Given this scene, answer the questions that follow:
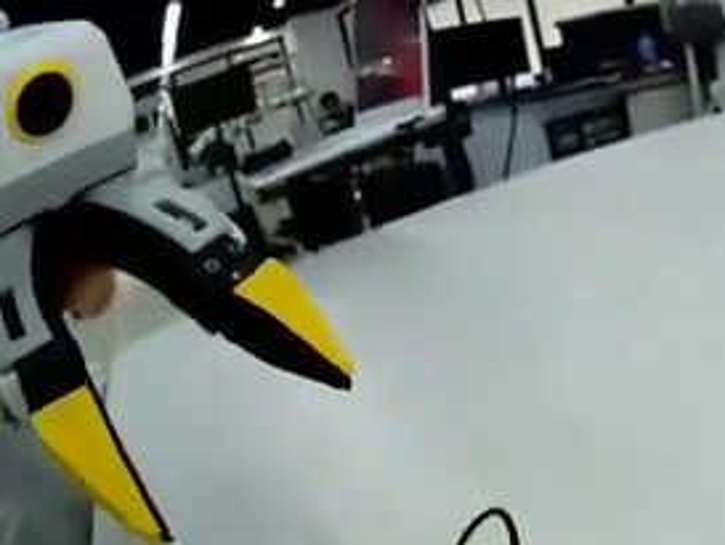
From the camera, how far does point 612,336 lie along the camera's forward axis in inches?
11.07

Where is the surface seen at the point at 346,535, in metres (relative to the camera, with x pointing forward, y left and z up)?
(0.212, 0.011, -0.105)

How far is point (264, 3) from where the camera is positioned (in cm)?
462.4

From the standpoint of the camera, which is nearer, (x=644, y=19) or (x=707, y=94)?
(x=707, y=94)

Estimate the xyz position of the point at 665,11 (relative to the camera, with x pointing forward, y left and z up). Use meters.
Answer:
(1.964, -1.210, 1.160)

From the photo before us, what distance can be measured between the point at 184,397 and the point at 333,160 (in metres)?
0.397

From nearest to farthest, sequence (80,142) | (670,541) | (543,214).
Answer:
(670,541)
(80,142)
(543,214)

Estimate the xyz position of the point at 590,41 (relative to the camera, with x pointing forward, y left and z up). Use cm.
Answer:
(252.8, -109.5, 121.2)

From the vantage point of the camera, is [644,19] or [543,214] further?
[644,19]

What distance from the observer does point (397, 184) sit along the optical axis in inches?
83.62

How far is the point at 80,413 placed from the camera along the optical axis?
0.138 m

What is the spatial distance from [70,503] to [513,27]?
2655mm

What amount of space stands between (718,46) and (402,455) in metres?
2.421

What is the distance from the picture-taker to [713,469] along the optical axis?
17.0cm

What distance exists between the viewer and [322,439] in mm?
282

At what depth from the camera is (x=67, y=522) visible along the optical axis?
0.281 m

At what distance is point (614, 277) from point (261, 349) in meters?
0.258

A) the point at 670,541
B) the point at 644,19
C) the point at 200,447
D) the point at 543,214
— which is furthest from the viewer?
the point at 644,19

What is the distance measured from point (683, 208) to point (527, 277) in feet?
0.564

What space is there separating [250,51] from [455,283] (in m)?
4.777

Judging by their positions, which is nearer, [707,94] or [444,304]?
[444,304]

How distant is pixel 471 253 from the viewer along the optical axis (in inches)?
18.55

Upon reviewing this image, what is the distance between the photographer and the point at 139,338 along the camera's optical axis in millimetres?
571
